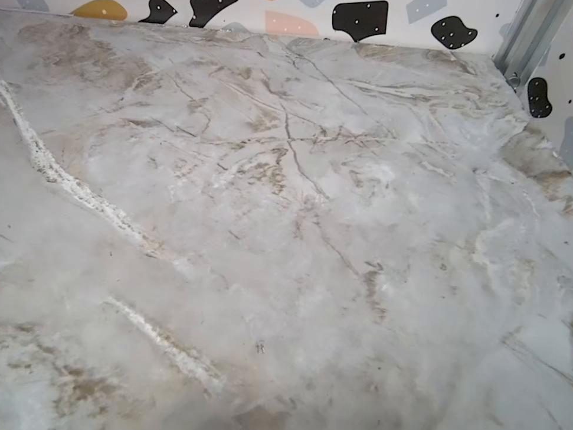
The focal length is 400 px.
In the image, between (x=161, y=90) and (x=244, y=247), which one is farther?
(x=161, y=90)

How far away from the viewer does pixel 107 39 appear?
34.5cm

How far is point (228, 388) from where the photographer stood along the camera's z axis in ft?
0.53

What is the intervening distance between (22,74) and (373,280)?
0.29 meters

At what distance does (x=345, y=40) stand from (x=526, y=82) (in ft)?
0.63

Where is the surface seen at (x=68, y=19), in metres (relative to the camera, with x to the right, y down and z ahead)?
(-0.194, -0.160, 0.360)

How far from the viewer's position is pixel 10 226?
20.1 centimetres

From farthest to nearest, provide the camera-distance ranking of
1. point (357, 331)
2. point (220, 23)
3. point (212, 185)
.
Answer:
point (220, 23) → point (212, 185) → point (357, 331)

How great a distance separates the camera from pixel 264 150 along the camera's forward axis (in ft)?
0.90

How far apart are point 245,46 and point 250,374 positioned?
0.935 feet

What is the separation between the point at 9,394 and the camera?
0.14 metres

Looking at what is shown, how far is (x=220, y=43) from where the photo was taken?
0.36m

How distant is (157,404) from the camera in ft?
0.50

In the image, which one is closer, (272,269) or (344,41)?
(272,269)

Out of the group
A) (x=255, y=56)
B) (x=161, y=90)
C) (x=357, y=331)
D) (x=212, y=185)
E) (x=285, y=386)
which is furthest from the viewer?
(x=255, y=56)

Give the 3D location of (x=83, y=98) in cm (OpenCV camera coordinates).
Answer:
(-14.6, -7.6, 28.4)

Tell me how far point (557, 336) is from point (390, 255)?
90mm

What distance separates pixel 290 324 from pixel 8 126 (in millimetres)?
220

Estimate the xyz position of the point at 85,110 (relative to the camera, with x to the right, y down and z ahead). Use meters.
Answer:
(-0.140, -0.067, 0.276)

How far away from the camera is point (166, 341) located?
0.17 meters

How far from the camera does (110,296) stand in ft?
0.60

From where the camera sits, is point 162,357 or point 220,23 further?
point 220,23

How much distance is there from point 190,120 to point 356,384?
199 mm
